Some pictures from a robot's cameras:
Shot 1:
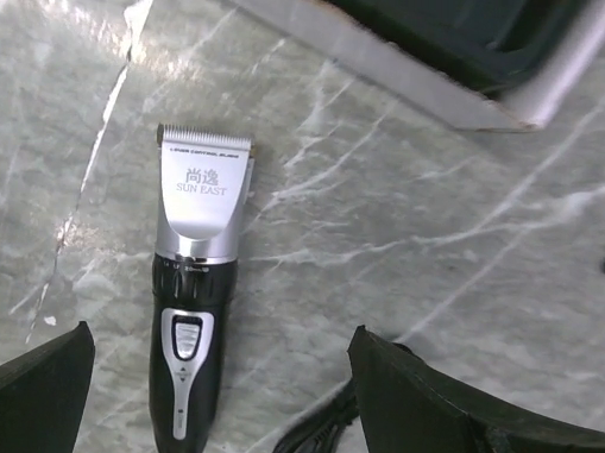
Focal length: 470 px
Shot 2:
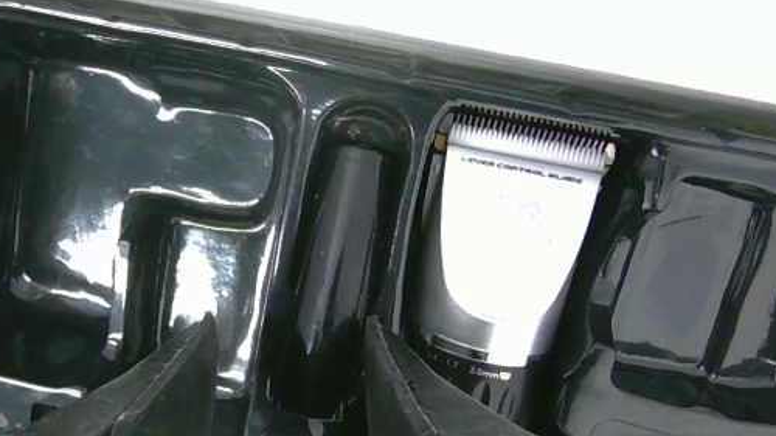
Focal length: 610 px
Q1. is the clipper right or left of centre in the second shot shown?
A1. Right.

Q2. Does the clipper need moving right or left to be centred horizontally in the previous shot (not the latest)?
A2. Right.

